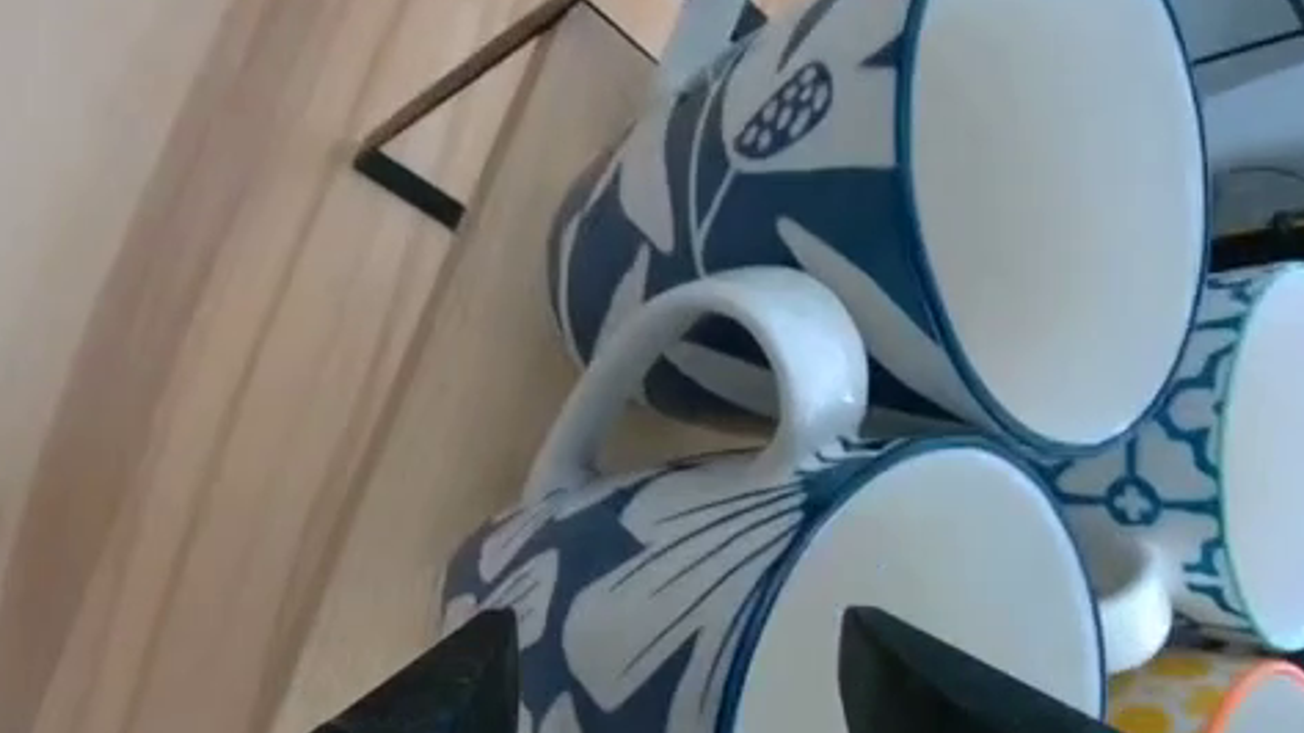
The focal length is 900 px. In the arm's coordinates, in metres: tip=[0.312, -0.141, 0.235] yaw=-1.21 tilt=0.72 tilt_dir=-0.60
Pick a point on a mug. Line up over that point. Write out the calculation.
Mug: pixel (676, 574)
Where the gripper would land: (673, 636)
Offset right in the image ≈ 0.007 m
Offset up in the image ≈ 0.007 m
Image right, in the arm's axes = (cos(yaw), sin(yaw)) = (cos(-1.21), sin(-1.21)) = (0.353, -0.936)
Image up, in the arm's axes = (-sin(yaw), cos(yaw)) = (0.936, 0.353)
Move = offset right × image right + offset up × image up = 0.007 × (0.353, -0.936) + 0.007 × (0.936, 0.353) = (0.009, -0.004) m
Target = tip + move = (0.312, -0.141) + (0.009, -0.004) = (0.321, -0.145) m
Length of the move = √(0.009² + (-0.004)²) = 0.010 m
Already lined up (within 0.02 m)? 0.010 < 0.02, so yes
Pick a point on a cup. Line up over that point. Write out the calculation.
Cup: pixel (1228, 712)
Where the gripper would land: (673, 636)
Offset right in the image ≈ 0.123 m
Offset up in the image ≈ -0.022 m
Image right, in the arm's axes = (cos(yaw), sin(yaw)) = (cos(-1.21), sin(-1.21)) = (0.353, -0.936)
Image up, in the arm's axes = (-sin(yaw), cos(yaw)) = (0.936, 0.353)
Move = offset right × image right + offset up × image up = 0.123 × (0.353, -0.936) + (-0.022) × (0.936, 0.353) = (0.023, -0.123) m
Target = tip + move = (0.312, -0.141) + (0.023, -0.123) = (0.335, -0.264) m
Length of the move = √(0.023² + (-0.123)²) = 0.125 m
Already lined up (within 0.02 m)? 0.125 ≥ 0.02, so no
